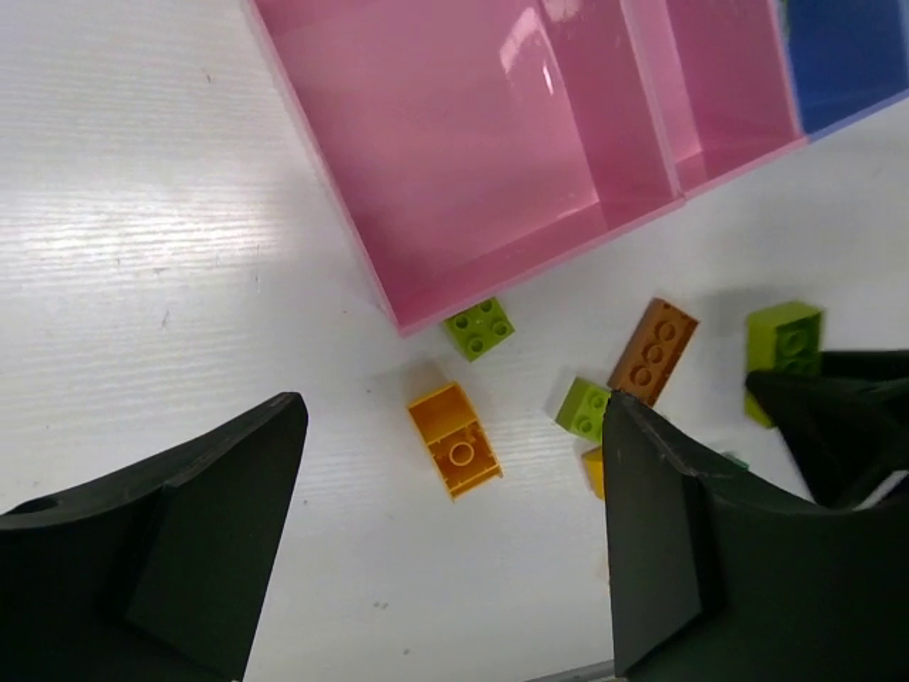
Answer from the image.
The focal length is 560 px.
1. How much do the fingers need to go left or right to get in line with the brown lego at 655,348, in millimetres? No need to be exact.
132 mm right
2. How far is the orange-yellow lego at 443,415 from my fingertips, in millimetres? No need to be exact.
151 mm
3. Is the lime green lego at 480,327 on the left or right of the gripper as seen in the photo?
right
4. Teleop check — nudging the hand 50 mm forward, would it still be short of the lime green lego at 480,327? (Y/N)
Y
